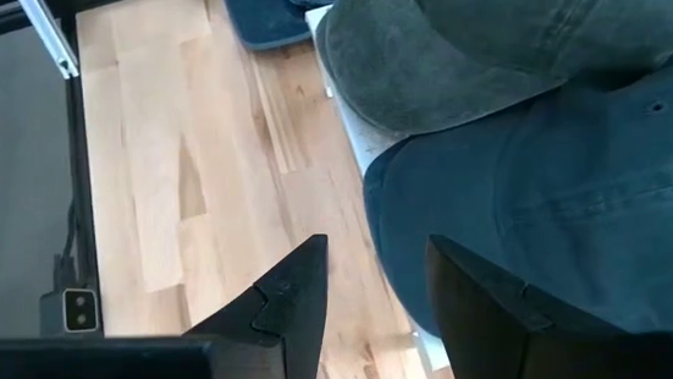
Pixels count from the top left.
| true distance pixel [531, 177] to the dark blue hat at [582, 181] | 2.6 centimetres. |
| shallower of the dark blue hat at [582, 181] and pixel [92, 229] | The dark blue hat at [582, 181]. |
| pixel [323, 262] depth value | 9.0 centimetres. |
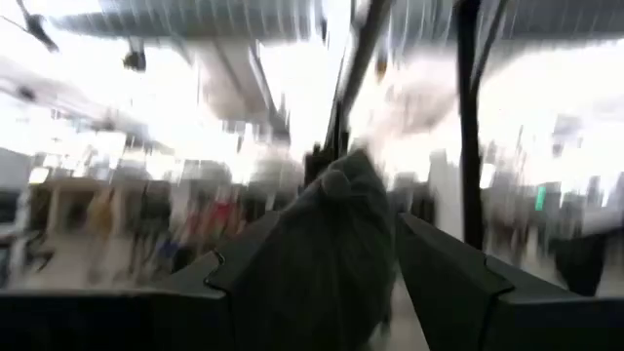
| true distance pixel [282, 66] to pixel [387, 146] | 154.1 centimetres. |
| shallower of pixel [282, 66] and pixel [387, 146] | Pixel [282, 66]. |
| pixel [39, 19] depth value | 306.8 centimetres. |
